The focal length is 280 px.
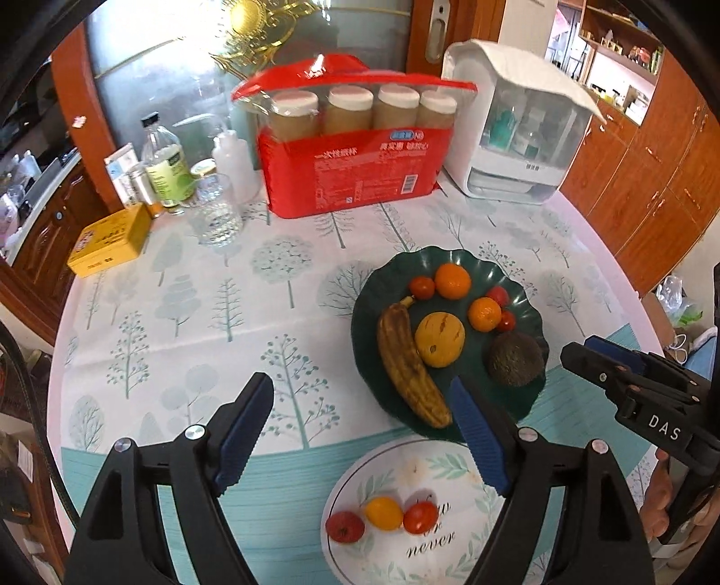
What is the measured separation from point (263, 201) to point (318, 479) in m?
0.416

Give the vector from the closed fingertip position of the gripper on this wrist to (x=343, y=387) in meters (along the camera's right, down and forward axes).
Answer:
(-0.015, 0.050, 0.146)

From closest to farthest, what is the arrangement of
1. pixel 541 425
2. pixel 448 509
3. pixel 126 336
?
1. pixel 448 509
2. pixel 541 425
3. pixel 126 336

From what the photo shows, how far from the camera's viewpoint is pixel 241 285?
1.100 ft

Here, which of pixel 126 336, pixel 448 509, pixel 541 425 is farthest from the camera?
pixel 126 336

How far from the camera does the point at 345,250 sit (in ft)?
1.223

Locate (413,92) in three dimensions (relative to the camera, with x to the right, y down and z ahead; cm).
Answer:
(7.2, -27.7, 27.7)

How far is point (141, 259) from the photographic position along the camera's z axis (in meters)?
0.354

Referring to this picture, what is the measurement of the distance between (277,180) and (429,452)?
14.54 inches

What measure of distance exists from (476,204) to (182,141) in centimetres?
53.7

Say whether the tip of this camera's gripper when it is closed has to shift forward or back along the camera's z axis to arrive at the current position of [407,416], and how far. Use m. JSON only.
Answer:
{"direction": "forward", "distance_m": 0.111}

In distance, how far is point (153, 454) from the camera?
0.061m

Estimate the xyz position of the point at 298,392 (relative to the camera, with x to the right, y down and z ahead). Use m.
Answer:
(-0.062, 0.090, 0.270)

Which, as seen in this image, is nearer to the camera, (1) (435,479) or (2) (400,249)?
(1) (435,479)

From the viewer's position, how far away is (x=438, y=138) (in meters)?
0.331

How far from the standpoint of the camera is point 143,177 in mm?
334

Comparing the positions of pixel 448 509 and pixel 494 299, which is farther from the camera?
pixel 494 299

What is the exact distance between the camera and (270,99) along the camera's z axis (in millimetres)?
235

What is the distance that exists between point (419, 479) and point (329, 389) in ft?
0.433

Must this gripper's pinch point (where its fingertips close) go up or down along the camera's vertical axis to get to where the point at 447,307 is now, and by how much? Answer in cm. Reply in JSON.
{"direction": "up", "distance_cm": 3.2}

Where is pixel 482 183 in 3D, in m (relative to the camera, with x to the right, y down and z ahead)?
(0.229, -0.225, 0.440)

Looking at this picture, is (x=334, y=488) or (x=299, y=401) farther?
(x=299, y=401)

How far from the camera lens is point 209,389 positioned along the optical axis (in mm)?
262

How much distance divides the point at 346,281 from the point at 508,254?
0.262m

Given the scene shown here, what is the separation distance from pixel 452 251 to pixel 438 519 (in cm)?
32.0

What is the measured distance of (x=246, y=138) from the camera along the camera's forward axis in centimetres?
41.8

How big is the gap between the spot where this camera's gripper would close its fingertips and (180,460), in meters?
0.089
